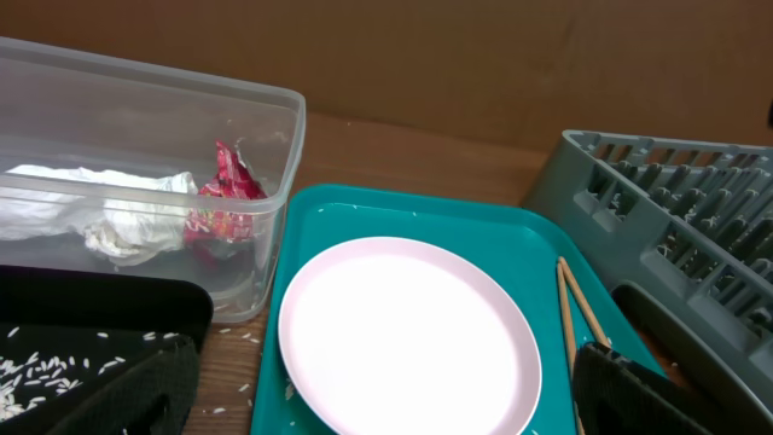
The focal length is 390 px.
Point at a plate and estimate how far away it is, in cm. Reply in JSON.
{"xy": [408, 344], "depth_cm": 28.4}
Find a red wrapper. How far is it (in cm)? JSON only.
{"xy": [215, 227], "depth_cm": 22.8}
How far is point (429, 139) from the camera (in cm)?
60.5
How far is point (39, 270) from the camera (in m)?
0.223
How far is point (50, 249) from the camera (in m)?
0.280
